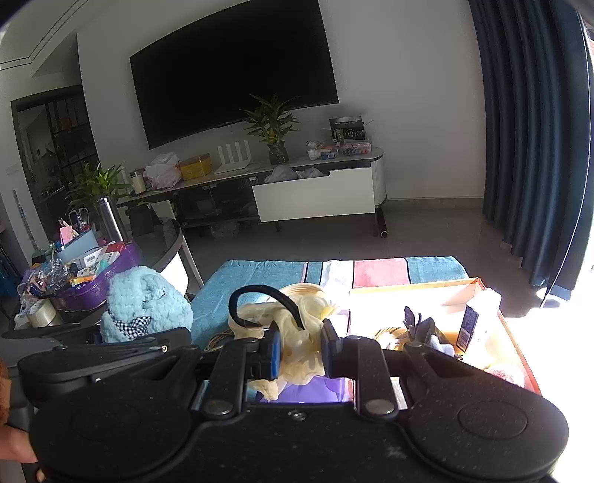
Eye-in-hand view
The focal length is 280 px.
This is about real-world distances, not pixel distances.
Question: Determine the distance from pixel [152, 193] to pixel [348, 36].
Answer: 1.52 m

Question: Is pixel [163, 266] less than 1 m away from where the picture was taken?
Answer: yes

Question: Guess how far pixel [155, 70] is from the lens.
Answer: 1.36 m

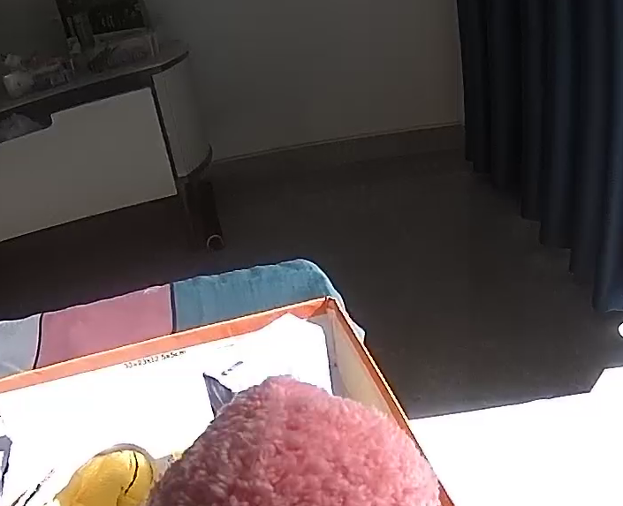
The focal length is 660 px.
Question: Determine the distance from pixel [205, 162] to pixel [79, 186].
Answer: 0.31 m

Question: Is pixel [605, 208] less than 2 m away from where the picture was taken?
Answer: yes

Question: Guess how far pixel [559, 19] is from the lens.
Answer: 1.04 m

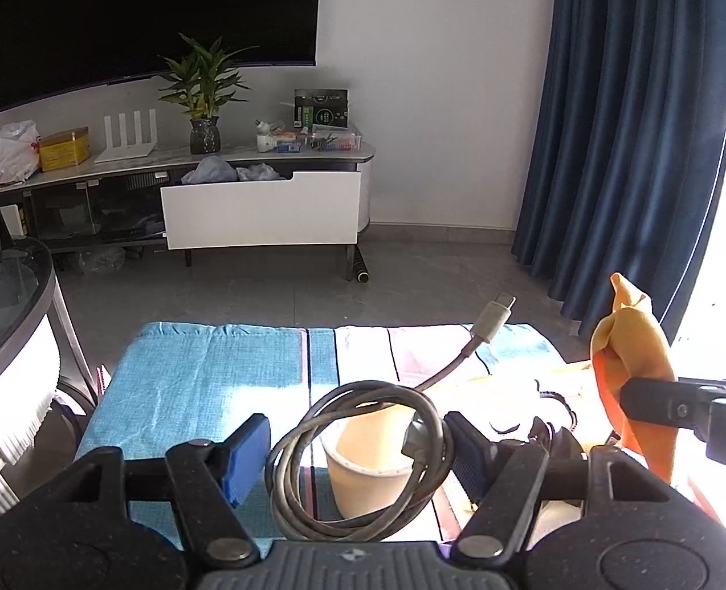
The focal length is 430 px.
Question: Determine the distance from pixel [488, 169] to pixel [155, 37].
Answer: 1.38 m

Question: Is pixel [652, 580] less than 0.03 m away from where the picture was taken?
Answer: no

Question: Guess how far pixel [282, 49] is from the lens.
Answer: 1.28 m

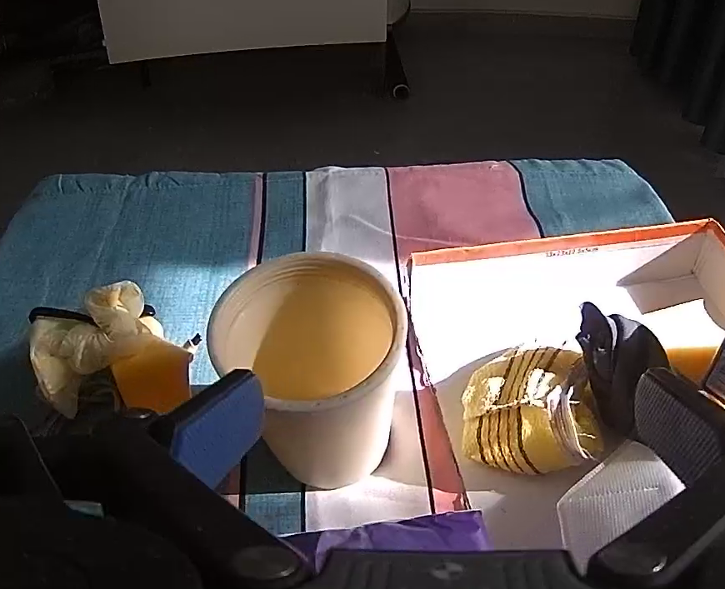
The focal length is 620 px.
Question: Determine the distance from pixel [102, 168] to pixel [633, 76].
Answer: 1.32 m

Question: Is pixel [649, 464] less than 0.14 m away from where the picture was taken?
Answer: no

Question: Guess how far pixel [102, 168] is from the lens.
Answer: 1.22 m

